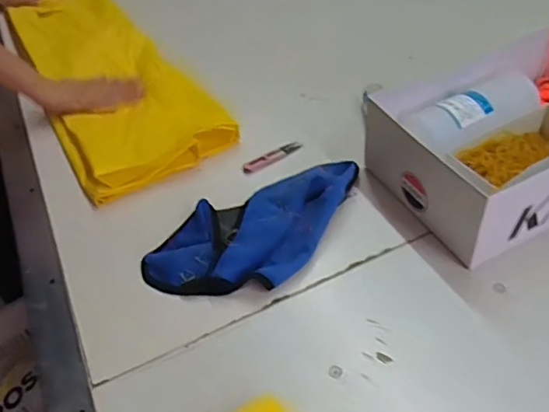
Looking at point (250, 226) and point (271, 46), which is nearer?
point (250, 226)

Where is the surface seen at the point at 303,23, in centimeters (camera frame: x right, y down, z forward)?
(7.6, -47.2, 140.7)

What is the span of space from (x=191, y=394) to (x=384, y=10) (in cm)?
116.0

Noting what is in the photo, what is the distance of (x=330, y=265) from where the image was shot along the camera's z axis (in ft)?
2.24

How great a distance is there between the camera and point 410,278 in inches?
25.38

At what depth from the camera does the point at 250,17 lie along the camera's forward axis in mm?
1404

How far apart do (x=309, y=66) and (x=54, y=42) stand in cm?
63.3

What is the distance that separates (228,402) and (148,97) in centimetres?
62.3

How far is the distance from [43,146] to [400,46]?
960mm

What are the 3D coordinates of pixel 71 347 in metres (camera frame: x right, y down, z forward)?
(-0.236, 0.163, 0.629)

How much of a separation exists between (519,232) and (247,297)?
335 millimetres

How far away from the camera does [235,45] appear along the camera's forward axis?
1422 mm

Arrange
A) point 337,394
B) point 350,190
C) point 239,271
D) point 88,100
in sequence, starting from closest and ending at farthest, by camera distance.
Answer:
point 337,394
point 239,271
point 350,190
point 88,100

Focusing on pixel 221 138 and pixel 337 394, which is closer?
pixel 337 394

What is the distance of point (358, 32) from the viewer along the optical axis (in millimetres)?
1435

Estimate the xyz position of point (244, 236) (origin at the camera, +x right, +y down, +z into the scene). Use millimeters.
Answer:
(-39, 40, 699)

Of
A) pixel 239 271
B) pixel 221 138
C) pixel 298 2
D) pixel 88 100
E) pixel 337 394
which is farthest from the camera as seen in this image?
pixel 298 2

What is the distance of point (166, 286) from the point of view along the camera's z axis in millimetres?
680

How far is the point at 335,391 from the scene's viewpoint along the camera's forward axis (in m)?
0.56

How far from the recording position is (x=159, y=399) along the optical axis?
579mm

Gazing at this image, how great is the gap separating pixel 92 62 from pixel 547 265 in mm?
892

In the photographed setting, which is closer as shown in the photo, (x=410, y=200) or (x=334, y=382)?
(x=334, y=382)

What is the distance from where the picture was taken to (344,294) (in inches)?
25.18
